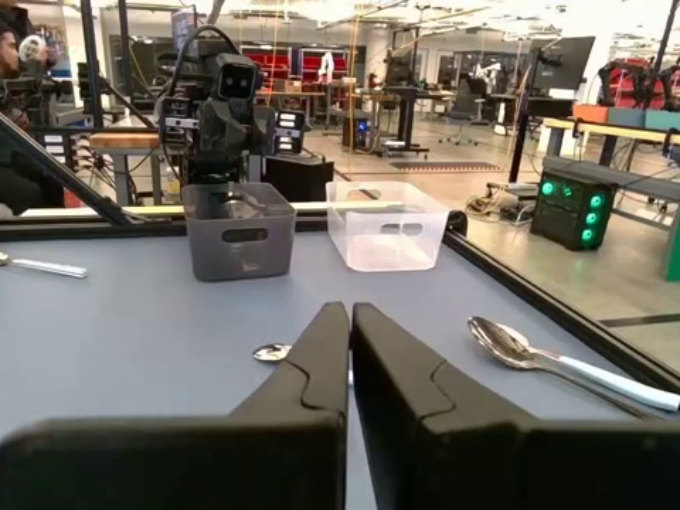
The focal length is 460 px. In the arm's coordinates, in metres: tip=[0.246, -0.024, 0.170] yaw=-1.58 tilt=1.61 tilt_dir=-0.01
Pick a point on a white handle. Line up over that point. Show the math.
White handle: pixel (649, 395)
Going straight down, the gripper lands: below the image
Error right in the image ≈ 0.281 m
Error up in the image ≈ 0.219 m
Image right, in the arm's axes = (cos(yaw), sin(yaw)) = (cos(-1.58), sin(-1.58)) = (-0.009, -1.000)
Image up, in the arm's axes = (-sin(yaw), cos(yaw)) = (1.000, -0.009)
Move = error right * image right + error up * image up = 0.281 * (-0.009, -1.000) + 0.219 * (1.000, -0.009) = (0.216, -0.283) m
New position = tip + move = (0.246, -0.024) + (0.216, -0.283) = (0.462, -0.307) m
Length of the move = sqrt(0.216^2 + (-0.283)^2) = 0.356 m
Lined up to begin with (within 0.02 m)? 0.356 >= 0.02, so no
